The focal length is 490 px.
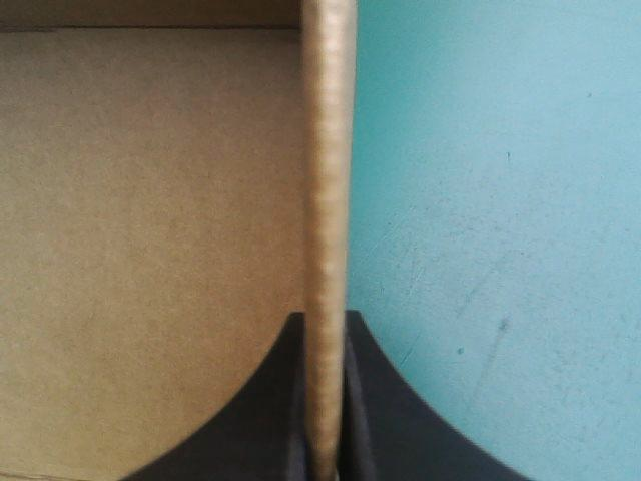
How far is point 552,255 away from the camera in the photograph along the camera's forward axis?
0.39 m

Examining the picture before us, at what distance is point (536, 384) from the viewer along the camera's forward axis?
35.5cm

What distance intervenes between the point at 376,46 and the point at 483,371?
319 mm

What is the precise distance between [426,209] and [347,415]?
14.00 inches

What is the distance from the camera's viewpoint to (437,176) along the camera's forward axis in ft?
1.41

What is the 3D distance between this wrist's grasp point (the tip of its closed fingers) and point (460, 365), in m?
0.28

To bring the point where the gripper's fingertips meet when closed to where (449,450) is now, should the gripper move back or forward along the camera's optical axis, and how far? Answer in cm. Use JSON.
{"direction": "back", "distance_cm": 5.5}

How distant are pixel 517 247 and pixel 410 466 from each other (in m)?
0.36

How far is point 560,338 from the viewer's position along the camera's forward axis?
36.3cm

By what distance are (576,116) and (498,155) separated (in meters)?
0.07

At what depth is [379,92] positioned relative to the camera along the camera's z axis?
47.6 centimetres

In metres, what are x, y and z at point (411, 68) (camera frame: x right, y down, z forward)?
(0.088, -0.143, 0.479)

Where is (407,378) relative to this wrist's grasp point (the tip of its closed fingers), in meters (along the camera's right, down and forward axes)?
(0.065, 0.089, 0.252)

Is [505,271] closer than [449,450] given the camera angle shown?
No

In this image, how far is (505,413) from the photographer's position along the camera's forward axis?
0.35 m

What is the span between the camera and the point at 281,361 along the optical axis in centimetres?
9.3

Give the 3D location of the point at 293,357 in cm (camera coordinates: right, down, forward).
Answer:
(-0.5, 2.7, 9.5)

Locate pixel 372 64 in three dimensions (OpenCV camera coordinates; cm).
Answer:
(5.2, -15.1, 49.0)

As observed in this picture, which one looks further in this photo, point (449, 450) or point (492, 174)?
point (492, 174)

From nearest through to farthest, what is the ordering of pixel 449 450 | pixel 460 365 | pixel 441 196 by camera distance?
pixel 449 450 < pixel 460 365 < pixel 441 196

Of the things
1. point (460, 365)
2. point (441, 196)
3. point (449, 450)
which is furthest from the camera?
point (441, 196)

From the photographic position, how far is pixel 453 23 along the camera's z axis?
488mm

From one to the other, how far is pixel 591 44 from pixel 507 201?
0.565ft

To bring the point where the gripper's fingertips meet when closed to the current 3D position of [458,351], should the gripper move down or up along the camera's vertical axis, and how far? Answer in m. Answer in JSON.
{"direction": "down", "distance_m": 0.069}

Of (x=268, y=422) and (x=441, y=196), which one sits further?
(x=441, y=196)

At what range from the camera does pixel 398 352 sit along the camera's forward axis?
1.256 ft
